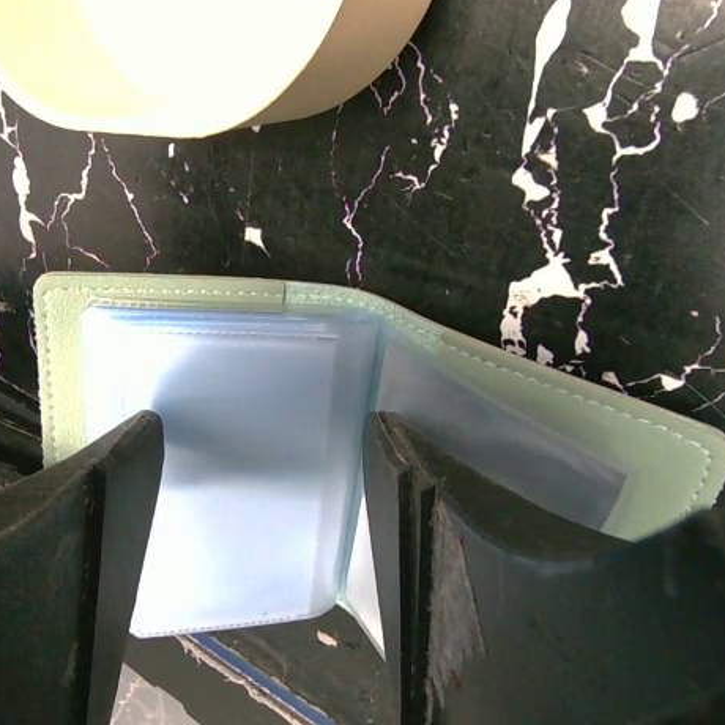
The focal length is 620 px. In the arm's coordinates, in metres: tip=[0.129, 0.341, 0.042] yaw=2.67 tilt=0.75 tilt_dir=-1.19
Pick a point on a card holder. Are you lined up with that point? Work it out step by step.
Card holder: pixel (265, 374)
Going straight down, the gripper lands at: (262, 422)
Gap right in the image: about 0.004 m
Gap up in the image: about 0.014 m
Image right, in the arm's axes = (cos(yaw), sin(yaw)) = (cos(2.67), sin(2.67)) = (-0.891, 0.454)
Image up, in the arm's axes = (-sin(yaw), cos(yaw)) = (-0.454, -0.891)
Move = gap right * image right + gap up * image up = 0.004 * (-0.891, 0.454) + 0.014 * (-0.454, -0.891) = (-0.010, -0.011) m
Goal = tip + move = (0.129, 0.341) + (-0.010, -0.011) = (0.119, 0.330) m
Distance to move = sqrt((-0.010)^2 + (-0.011)^2) = 0.015 m
Lined up (within 0.02 m)? 0.015 < 0.02, so yes
